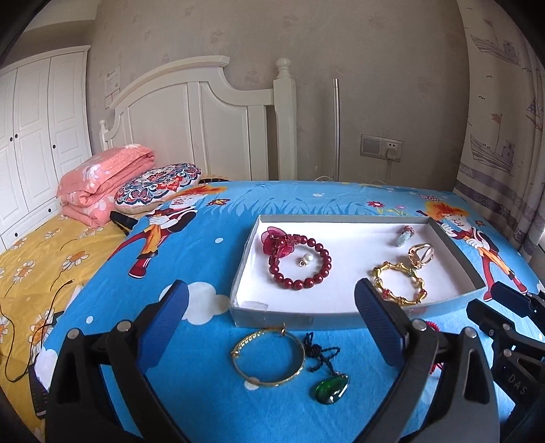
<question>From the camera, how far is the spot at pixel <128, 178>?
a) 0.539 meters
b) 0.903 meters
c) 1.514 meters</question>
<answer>b</answer>
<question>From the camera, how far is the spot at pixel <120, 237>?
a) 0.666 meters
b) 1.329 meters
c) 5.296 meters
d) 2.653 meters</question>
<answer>a</answer>
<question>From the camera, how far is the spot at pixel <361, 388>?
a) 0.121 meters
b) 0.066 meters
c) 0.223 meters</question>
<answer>a</answer>
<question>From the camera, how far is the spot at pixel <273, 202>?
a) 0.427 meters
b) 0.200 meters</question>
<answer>a</answer>
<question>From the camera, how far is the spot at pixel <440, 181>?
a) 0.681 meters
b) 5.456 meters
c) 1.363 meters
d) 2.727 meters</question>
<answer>a</answer>
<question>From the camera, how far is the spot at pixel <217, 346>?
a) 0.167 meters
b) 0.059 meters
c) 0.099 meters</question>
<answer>a</answer>
